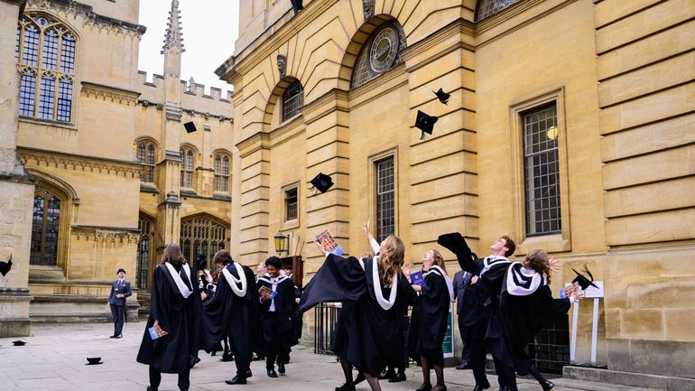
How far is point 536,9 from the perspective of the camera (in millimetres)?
11883

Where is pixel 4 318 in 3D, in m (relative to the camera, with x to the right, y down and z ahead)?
(-10.53, 3.76, 19.61)

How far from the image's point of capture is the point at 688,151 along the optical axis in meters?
8.40

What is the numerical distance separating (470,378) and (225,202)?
38991 millimetres

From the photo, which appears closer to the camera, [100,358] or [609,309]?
[609,309]

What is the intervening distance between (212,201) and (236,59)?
25009mm

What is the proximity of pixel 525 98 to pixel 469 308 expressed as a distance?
445cm

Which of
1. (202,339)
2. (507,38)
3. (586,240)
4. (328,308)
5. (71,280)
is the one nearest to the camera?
(202,339)

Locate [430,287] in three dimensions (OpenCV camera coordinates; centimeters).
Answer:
(117, 129, 893)

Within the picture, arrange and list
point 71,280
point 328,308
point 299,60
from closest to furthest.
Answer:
point 328,308
point 299,60
point 71,280

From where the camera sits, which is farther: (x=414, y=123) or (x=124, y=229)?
(x=124, y=229)

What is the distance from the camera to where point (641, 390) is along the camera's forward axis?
26.8ft

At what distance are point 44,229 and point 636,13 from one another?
30047mm

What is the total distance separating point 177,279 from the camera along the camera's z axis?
827cm

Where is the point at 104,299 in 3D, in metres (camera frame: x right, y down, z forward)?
(-12.04, 5.14, 31.64)

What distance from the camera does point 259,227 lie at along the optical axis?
20.9m

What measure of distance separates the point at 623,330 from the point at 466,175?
4.61 meters

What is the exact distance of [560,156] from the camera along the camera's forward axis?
10992 millimetres

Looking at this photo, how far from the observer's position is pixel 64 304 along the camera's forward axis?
100 ft

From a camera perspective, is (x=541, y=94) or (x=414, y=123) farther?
(x=414, y=123)

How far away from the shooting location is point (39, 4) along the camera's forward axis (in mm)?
32562

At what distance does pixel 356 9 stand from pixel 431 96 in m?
4.48

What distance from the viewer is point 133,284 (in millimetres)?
34250
